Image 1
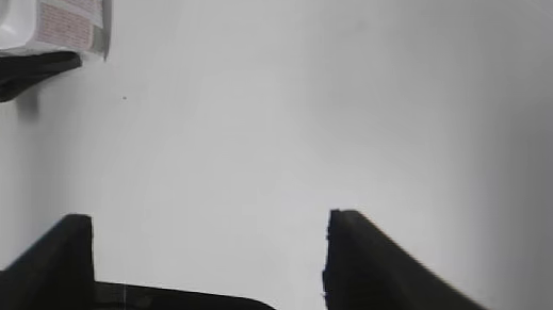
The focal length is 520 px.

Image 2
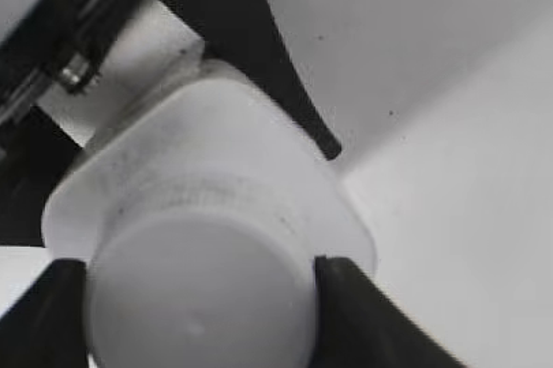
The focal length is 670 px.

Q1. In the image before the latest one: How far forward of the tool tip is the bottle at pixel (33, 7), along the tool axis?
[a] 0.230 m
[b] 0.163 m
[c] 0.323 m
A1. [a] 0.230 m

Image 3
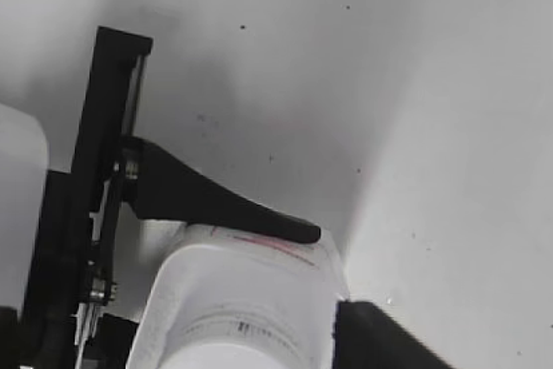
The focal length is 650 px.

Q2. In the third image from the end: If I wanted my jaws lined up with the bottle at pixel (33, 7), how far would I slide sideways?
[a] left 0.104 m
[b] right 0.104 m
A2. [a] left 0.104 m

